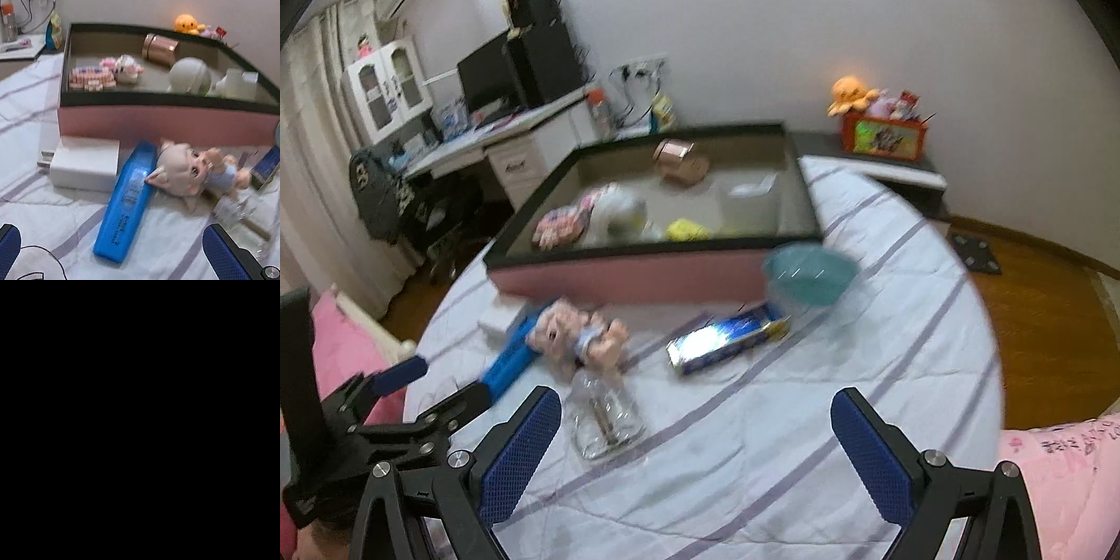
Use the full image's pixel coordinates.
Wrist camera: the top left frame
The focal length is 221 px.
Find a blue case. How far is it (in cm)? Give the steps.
Position in the image: (127, 202)
Endpoints: (111, 195), (145, 208)
Size in pixels = sqrt((145 - 111)^2 + (208 - 195)^2) = 36 px
Real size: about 2.6 cm
Distance from the camera = focal length * real size / size in pixels = 221 * 2.6 / 36 = 16.0 cm
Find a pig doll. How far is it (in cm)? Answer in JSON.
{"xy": [190, 170], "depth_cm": 15.2}
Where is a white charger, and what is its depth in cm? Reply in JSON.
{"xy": [84, 163], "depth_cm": 16.1}
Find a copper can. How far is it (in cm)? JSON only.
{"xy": [159, 47], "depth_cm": 30.9}
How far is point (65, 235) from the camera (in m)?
0.14
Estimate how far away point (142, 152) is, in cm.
18.1
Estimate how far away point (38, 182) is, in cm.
16.7
